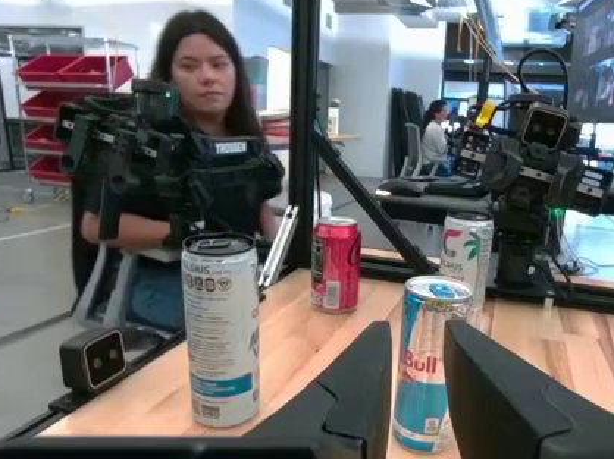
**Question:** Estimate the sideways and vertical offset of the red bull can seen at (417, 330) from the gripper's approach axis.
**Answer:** right 19 millimeters / down 117 millimeters

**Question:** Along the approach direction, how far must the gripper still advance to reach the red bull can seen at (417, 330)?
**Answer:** 212 millimeters

